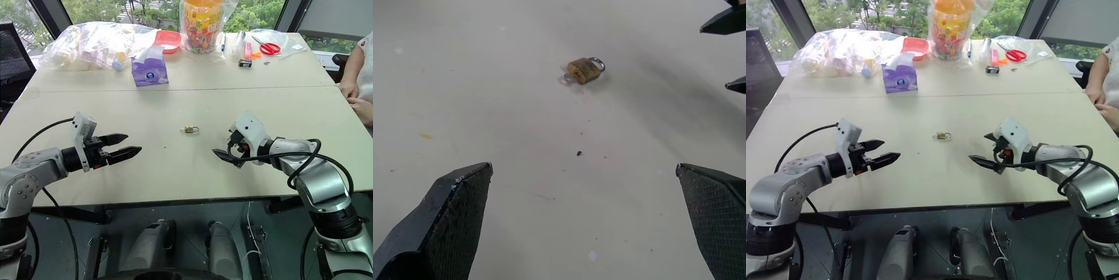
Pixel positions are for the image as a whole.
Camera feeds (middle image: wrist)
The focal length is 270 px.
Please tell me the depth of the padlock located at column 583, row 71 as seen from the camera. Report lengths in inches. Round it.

9 inches

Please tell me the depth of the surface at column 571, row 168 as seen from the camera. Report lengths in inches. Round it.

6 inches

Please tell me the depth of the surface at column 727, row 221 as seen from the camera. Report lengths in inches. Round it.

3 inches

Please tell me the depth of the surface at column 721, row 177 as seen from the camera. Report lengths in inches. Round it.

3 inches

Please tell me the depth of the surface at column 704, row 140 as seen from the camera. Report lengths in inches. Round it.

9 inches

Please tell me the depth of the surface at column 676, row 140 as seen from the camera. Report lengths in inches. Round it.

9 inches

